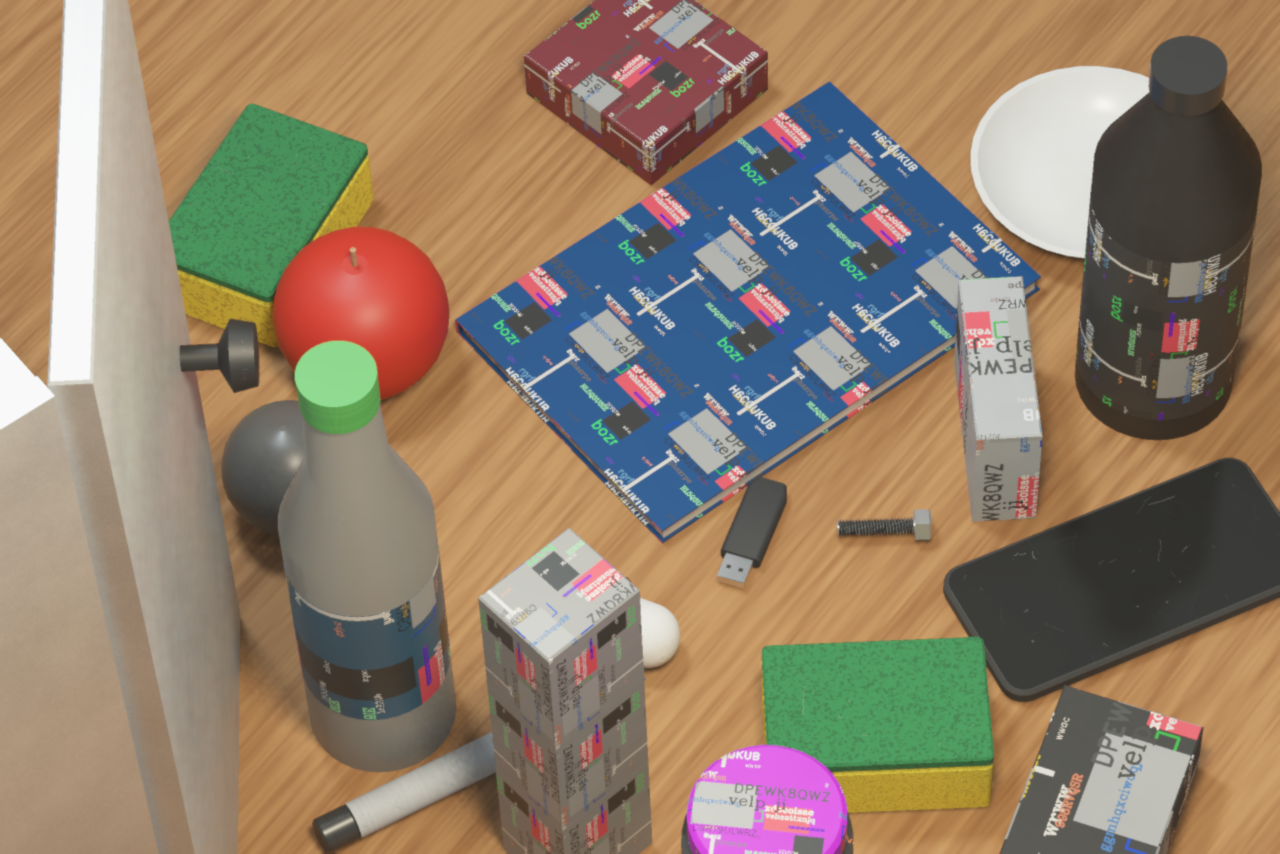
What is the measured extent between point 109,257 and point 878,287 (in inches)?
22.02

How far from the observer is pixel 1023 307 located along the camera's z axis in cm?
183.9

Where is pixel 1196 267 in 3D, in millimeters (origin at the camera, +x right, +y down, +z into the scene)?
(223, -64, 1776)

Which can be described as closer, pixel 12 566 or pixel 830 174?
pixel 12 566

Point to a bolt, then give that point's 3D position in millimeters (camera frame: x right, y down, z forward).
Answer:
(888, 526), at (103, 41, 1840)

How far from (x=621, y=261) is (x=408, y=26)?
17.5 centimetres

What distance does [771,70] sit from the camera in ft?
6.551

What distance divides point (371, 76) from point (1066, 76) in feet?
1.025

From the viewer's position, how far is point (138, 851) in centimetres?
157.3

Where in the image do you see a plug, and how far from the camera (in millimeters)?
[751,530], 1841 millimeters

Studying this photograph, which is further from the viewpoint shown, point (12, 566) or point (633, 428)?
point (633, 428)

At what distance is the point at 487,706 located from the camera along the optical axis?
1.804 metres

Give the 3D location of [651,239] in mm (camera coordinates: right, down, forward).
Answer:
(5, -82, 1930)

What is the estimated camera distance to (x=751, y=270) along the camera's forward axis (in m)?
1.919

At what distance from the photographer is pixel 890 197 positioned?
76.38 inches

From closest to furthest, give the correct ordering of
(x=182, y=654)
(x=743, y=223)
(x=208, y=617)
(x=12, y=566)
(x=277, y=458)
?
(x=12, y=566) → (x=182, y=654) → (x=208, y=617) → (x=277, y=458) → (x=743, y=223)

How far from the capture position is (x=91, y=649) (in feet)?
4.809

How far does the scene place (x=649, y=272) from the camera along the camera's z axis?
75.58 inches

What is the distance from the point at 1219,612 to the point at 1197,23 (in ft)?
1.062
